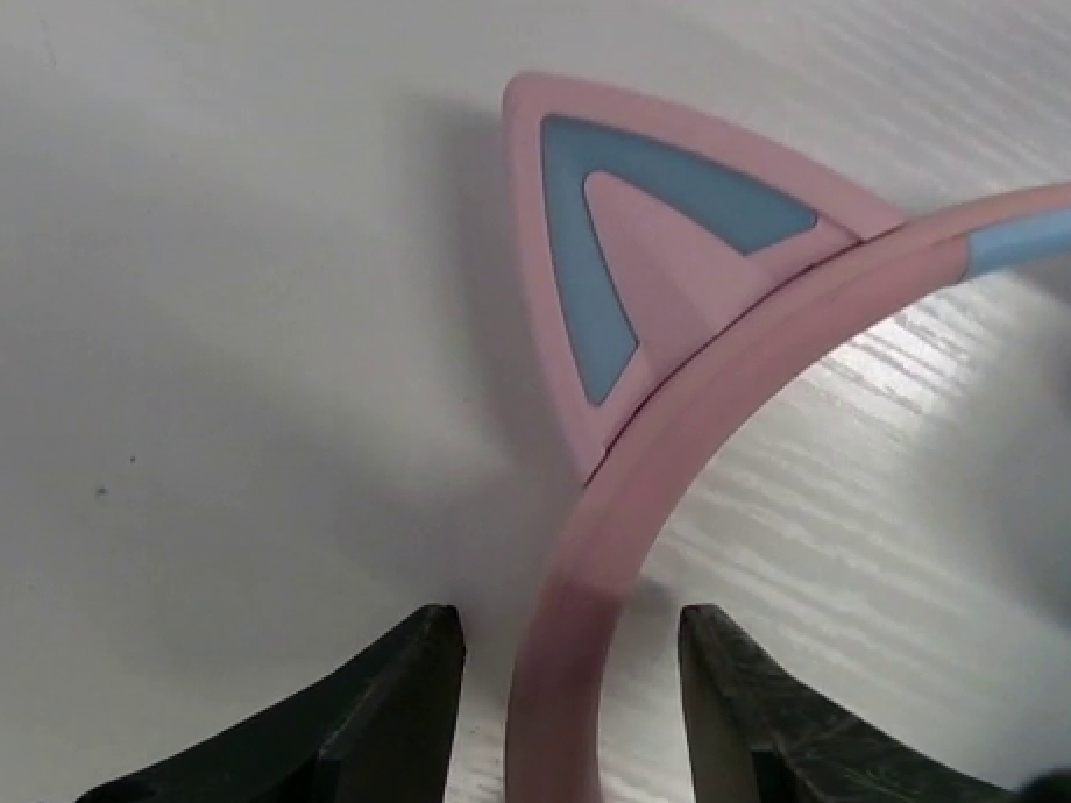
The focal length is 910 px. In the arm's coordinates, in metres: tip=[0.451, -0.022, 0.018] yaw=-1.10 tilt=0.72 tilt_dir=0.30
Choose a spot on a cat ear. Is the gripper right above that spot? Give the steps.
Cat ear: at (664, 217)
Where the gripper would land: (564, 619)
Gap right in the image: about 0.011 m
Gap up in the image: about 0.059 m
Image right, in the arm's axes = (cos(yaw), sin(yaw)) = (cos(-1.10), sin(-1.10)) = (0.454, -0.891)
Image up, in the arm's axes = (-sin(yaw), cos(yaw)) = (0.891, 0.454)
Move = gap right * image right + gap up * image up = 0.011 * (0.454, -0.891) + 0.059 * (0.891, 0.454) = (0.058, 0.017) m
Target = tip + move = (0.451, -0.022) + (0.058, 0.017) = (0.509, -0.005) m
Length of the move = sqrt(0.058^2 + 0.017^2) = 0.060 m
Lined up (within 0.02 m)? 0.060 >= 0.02, so no
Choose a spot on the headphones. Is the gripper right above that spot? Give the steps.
Headphones: at (699, 261)
Where the gripper would land: (564, 619)
Gap right in the image: about 0.015 m
Gap up in the image: about 0.054 m
Image right, in the arm's axes = (cos(yaw), sin(yaw)) = (cos(-1.10), sin(-1.10)) = (0.454, -0.891)
Image up, in the arm's axes = (-sin(yaw), cos(yaw)) = (0.891, 0.454)
Move = gap right * image right + gap up * image up = 0.015 * (0.454, -0.891) + 0.054 * (0.891, 0.454) = (0.055, 0.011) m
Target = tip + move = (0.451, -0.022) + (0.055, 0.011) = (0.506, -0.011) m
Length of the move = sqrt(0.055^2 + 0.011^2) = 0.056 m
Lined up (within 0.02 m)? 0.056 >= 0.02, so no
